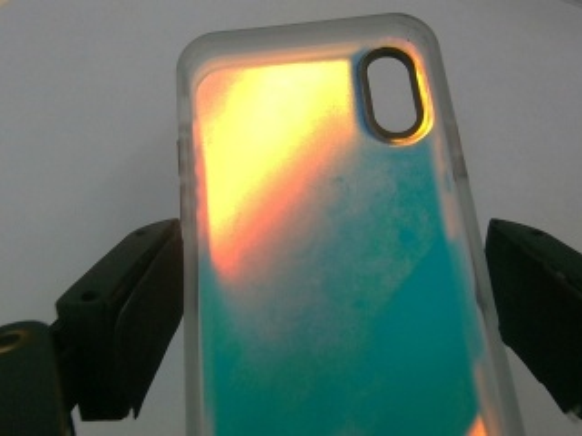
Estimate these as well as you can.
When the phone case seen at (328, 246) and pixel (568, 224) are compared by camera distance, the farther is pixel (568, 224).
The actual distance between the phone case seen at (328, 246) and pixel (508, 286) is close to 0.038 m.
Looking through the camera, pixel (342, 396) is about 0.077 m away.
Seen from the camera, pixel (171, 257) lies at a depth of 0.085 m.
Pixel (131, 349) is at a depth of 0.070 m.
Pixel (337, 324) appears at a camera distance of 0.080 m.
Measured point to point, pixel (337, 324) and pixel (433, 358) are 0.020 m apart.
